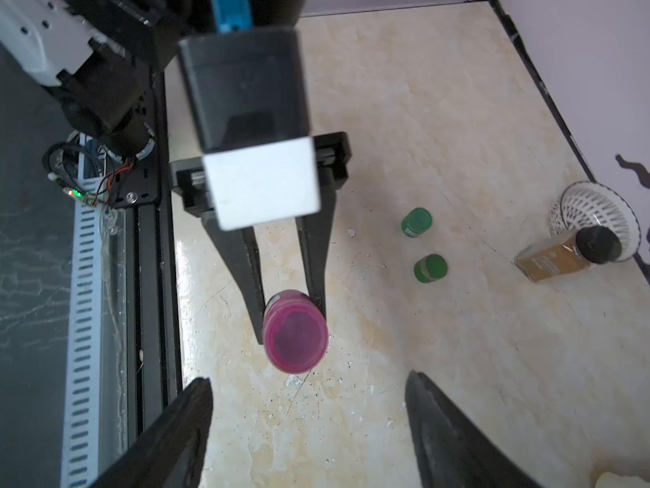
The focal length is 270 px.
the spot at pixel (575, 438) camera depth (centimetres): 38.1
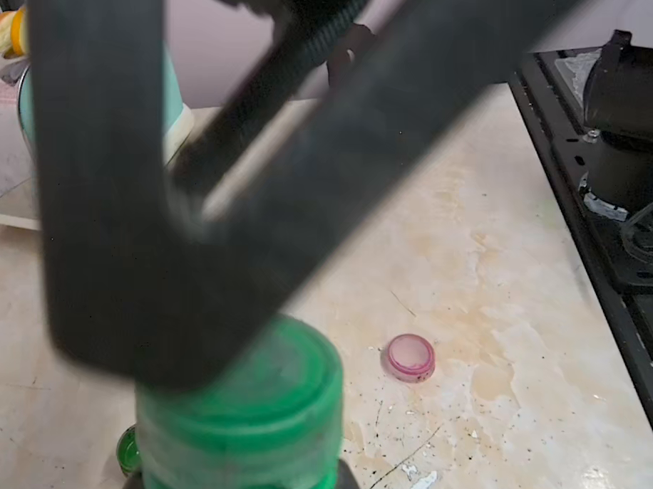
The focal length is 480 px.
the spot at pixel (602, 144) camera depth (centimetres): 45.2
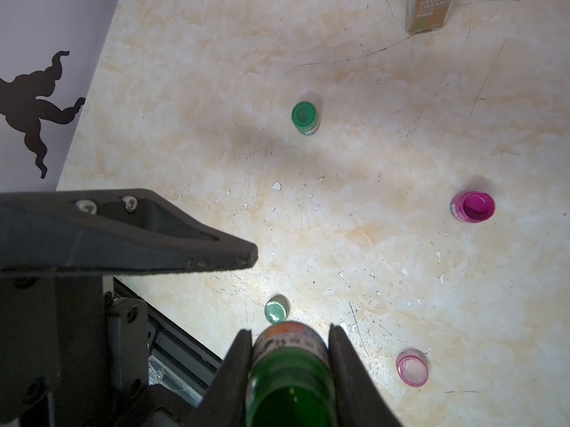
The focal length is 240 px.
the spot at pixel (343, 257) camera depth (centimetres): 32.4
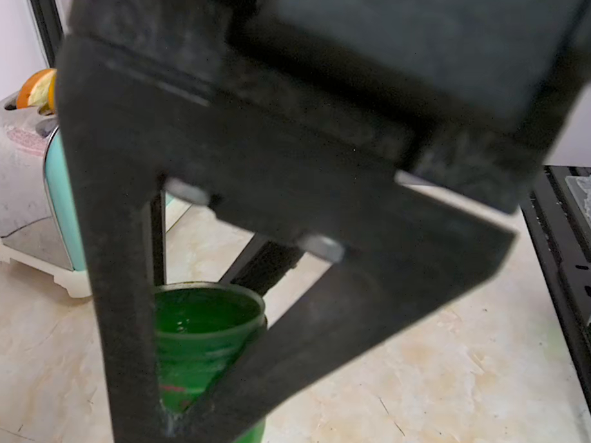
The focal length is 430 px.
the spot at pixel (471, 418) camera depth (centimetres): 38.4
